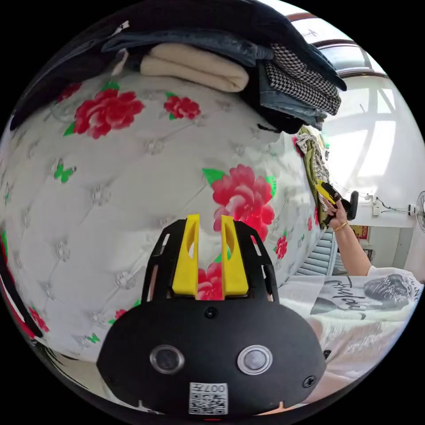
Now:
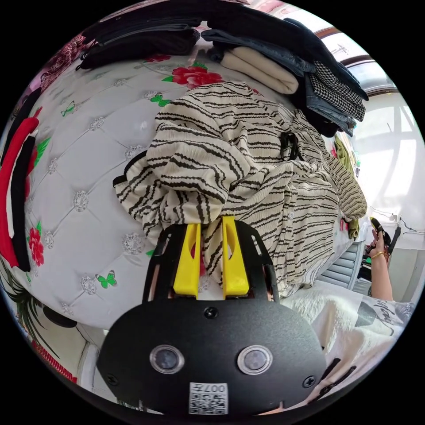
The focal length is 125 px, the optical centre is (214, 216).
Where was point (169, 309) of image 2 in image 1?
on the gripper
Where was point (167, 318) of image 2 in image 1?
on the gripper
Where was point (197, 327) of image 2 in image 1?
on the gripper
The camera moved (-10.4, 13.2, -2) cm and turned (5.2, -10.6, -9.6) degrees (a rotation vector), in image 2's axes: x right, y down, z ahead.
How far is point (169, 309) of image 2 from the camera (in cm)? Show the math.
Same point in image 1: it moves with the camera, so can't triangulate
Estimated depth ≈ 4.6 cm
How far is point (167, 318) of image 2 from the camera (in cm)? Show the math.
Same point in image 1: it moves with the camera, so can't triangulate
Estimated depth ≈ 4.2 cm
